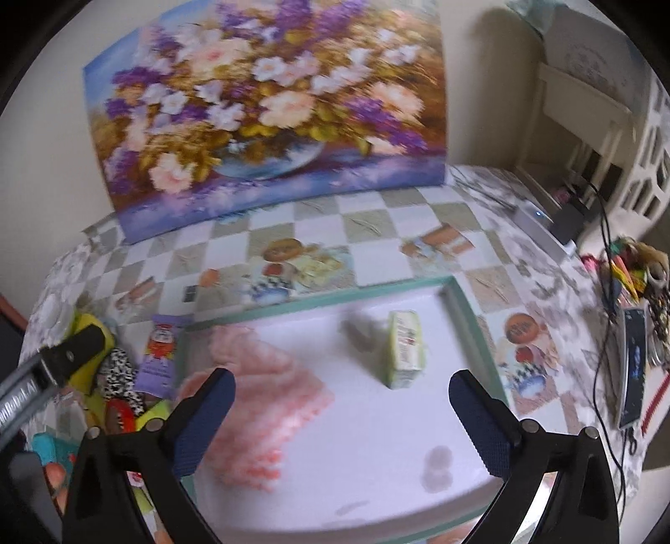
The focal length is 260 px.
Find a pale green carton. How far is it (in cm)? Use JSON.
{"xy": [404, 349], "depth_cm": 17.5}
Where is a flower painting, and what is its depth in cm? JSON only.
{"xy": [268, 109], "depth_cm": 28.0}
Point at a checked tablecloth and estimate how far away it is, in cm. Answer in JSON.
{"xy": [377, 221], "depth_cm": 34.0}
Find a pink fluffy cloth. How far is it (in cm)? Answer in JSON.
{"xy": [260, 401], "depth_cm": 19.0}
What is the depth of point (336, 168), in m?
0.352
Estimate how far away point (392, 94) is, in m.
0.283
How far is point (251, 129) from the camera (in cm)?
29.6
